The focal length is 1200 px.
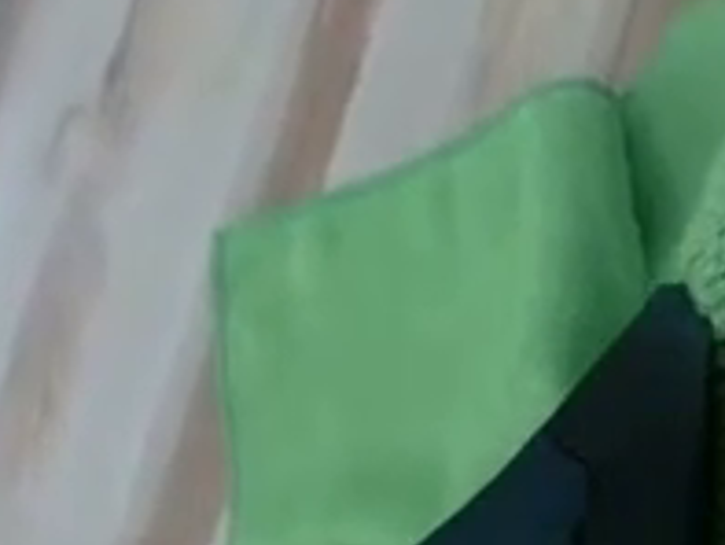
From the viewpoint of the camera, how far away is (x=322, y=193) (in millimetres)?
409

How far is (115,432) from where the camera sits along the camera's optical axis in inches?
17.83

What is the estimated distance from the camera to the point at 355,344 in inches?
15.29

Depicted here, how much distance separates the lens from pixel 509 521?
0.07m

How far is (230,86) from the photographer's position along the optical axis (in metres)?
0.45

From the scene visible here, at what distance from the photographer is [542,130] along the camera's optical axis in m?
0.33

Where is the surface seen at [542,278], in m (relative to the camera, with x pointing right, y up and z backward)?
(0.048, -0.001, -0.311)

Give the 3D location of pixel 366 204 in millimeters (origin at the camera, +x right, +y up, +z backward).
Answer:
(3, 23, -394)

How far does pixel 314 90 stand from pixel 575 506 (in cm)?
36.4

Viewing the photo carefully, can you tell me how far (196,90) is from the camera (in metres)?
0.46

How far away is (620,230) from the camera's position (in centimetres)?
30.7

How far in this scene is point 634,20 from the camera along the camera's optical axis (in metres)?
0.34

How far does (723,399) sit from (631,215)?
23.3 cm

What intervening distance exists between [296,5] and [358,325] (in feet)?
0.41

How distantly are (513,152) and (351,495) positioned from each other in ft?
0.38

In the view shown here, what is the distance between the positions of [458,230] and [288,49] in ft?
0.35

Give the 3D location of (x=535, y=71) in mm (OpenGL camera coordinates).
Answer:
(54, 62, -362)
